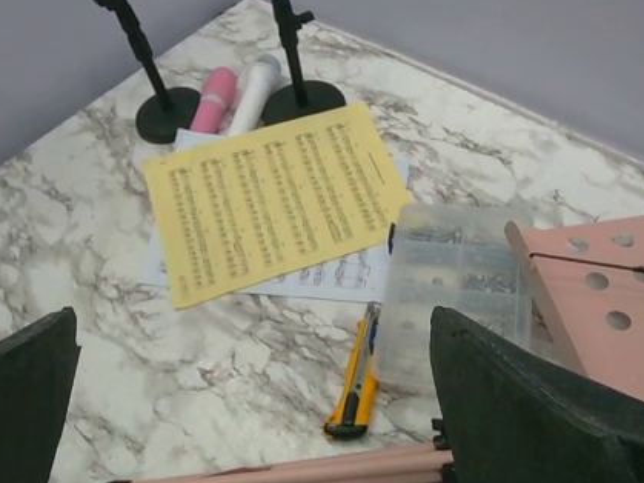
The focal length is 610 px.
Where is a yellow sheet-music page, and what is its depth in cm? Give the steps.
Location: (255, 206)
Opposite edges: (160, 236), (392, 164)
Size in the image = √((392 − 160)² + (236 − 164)²) = 243 px
Physical size ≈ 29.6 cm
Depth = focal length × physical size ÷ size in the image = 610 × 29.6 ÷ 243 = 74.3 cm
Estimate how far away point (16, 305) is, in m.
0.74
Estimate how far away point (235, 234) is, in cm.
72.0
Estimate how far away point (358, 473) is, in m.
0.50
